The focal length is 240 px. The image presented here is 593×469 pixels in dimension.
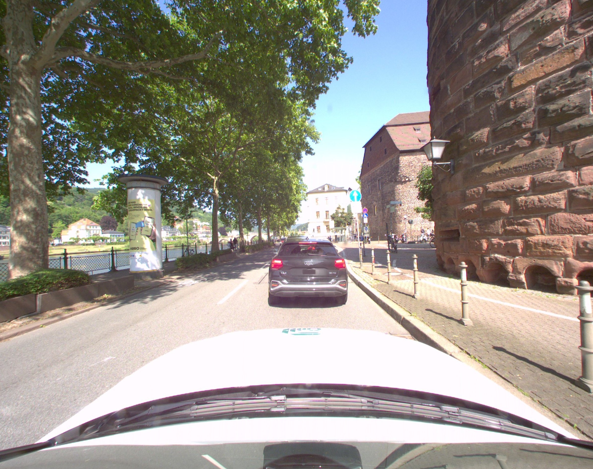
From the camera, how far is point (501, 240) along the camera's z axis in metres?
5.35

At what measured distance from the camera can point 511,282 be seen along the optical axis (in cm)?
524

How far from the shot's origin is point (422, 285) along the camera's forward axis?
19.4 feet

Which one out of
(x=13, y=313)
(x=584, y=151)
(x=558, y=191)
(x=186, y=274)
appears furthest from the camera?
(x=186, y=274)

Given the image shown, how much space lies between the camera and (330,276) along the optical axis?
4946 millimetres

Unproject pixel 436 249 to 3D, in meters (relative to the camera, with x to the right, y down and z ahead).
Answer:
(4.69, 0.49, 7.99)

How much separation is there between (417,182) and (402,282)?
15.6 metres

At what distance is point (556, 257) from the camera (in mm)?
4567

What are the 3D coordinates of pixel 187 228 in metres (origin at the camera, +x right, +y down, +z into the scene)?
(-9.19, -0.52, 20.31)

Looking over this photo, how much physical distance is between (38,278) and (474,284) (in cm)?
1008

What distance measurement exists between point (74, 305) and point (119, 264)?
26.9 feet

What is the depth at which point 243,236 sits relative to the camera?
27.8 m

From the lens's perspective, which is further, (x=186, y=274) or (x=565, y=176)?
(x=186, y=274)

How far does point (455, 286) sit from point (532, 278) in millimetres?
1511

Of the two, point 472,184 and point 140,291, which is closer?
point 472,184

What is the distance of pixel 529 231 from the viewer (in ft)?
16.0

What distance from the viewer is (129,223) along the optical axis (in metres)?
10.1

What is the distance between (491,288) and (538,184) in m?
2.25

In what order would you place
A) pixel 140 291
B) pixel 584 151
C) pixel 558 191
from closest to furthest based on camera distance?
1. pixel 584 151
2. pixel 558 191
3. pixel 140 291

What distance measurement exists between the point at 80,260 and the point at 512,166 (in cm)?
1566

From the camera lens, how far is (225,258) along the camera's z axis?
60.4 ft

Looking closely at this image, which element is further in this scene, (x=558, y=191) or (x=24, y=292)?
(x=24, y=292)

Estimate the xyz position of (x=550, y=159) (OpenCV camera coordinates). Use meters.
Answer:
(4.88, -1.43, 4.60)
